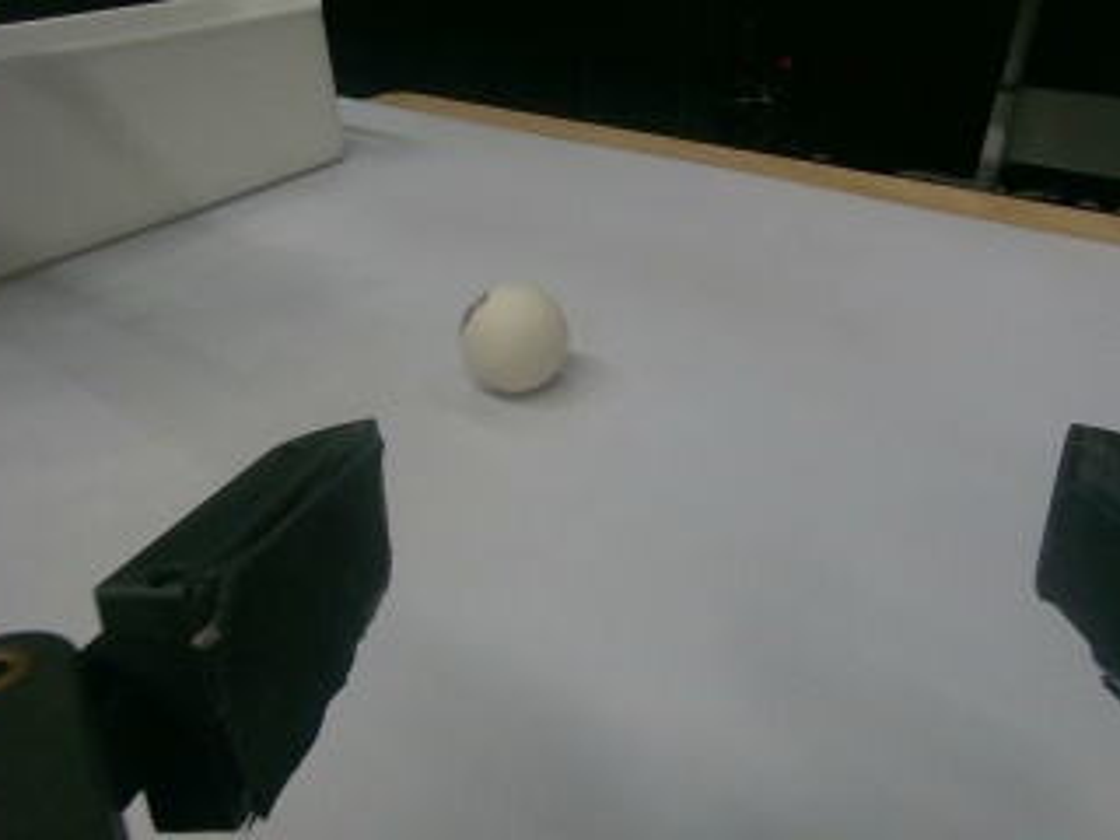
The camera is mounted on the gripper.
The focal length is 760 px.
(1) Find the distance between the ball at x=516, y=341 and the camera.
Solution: Seen from the camera, the ball at x=516, y=341 lies at a depth of 26.5 cm.
